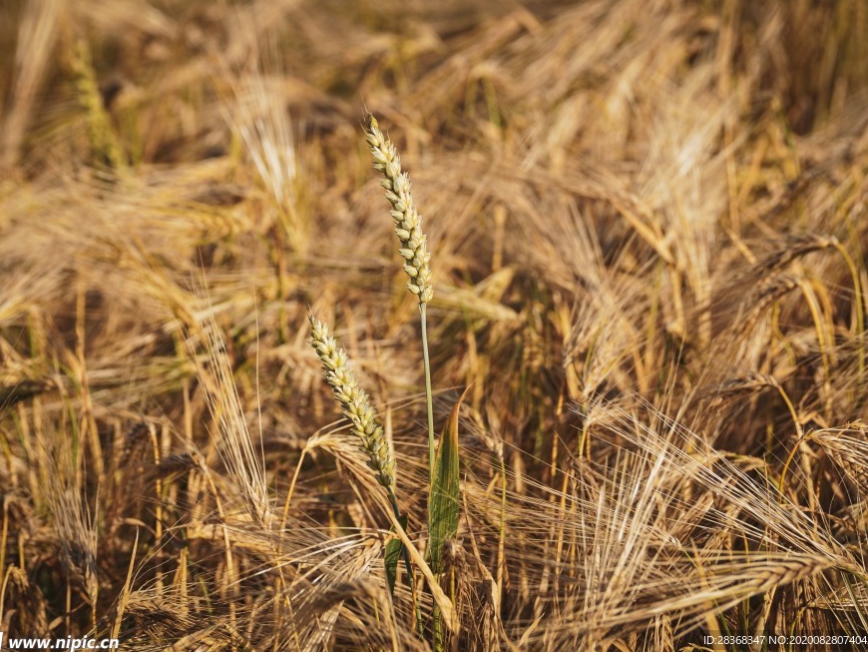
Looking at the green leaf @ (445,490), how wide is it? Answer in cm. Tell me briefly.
The real width of the green leaf @ (445,490) is roughly 1.4 cm.

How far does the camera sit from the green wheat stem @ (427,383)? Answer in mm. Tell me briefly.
From the lens, the green wheat stem @ (427,383) is about 476 mm away.

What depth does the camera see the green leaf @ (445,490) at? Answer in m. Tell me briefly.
In camera coordinates, the green leaf @ (445,490) has a depth of 0.503 m.

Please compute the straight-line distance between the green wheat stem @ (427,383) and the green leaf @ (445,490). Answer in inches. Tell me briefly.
Between the green wheat stem @ (427,383) and the green leaf @ (445,490), the distance is 2.4 in.

